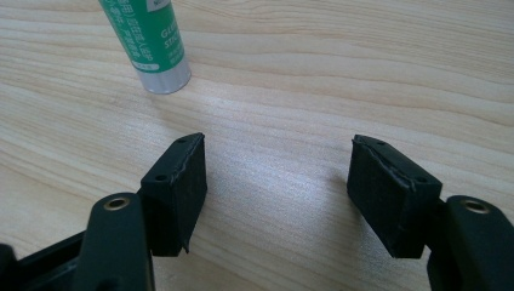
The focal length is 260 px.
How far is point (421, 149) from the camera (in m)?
0.115
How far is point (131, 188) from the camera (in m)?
0.106
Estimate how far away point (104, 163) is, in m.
0.111
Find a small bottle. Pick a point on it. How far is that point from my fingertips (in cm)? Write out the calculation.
Where the fingertips would meet: at (277, 160), depth ≈ 11.2 cm
Small bottle: at (142, 18), depth ≈ 9.5 cm
Forward = object depth − fingertip depth = 9.5 − 11.2 = -1.7 cm
Right of the fingertips ≈ -5.0 cm
Down from the fingertips ≈ -5.2 cm
Straight-line distance = √(forward² + right² + down²) = √((-1.7)² + (-5.0)² + (-5.2)²) = 7.4 cm
